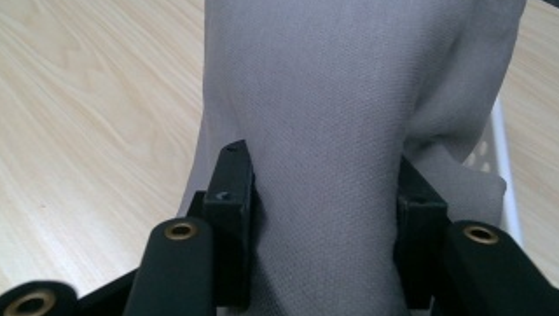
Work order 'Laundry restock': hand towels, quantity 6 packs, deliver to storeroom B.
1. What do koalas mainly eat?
Koalas mainly eat eucalyptus leaves.
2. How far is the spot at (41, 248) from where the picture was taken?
27.3 cm.
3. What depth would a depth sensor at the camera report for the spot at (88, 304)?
6.2 cm.
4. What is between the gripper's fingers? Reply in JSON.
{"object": "grey cloth", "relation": "between", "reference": "gripper fingers"}
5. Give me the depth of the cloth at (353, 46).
7.9 cm.
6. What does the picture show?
A black robot gripper is around a piece of grey cloth, above a light wood-grain surface with part of a white object with holes at the right.
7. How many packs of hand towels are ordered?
The order is for 6 packs of hand towels.
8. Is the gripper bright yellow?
No, the gripper is black.
